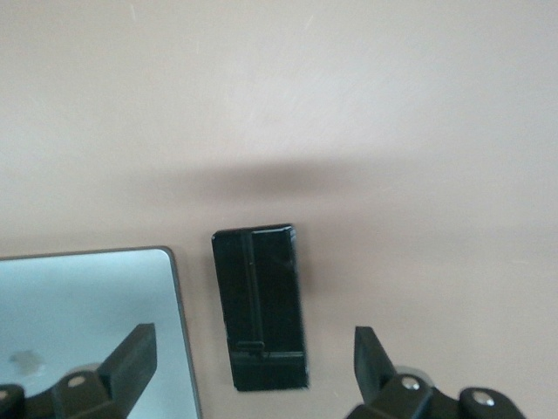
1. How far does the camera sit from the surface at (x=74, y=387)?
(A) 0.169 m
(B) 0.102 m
B
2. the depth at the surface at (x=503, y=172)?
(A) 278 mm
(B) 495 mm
A
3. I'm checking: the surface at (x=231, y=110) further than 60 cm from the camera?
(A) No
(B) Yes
A
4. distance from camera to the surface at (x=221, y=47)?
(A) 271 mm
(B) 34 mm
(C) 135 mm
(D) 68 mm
A
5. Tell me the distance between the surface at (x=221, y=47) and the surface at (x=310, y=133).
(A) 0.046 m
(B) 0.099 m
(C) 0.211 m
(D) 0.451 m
B
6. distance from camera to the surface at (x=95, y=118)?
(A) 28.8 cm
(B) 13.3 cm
A
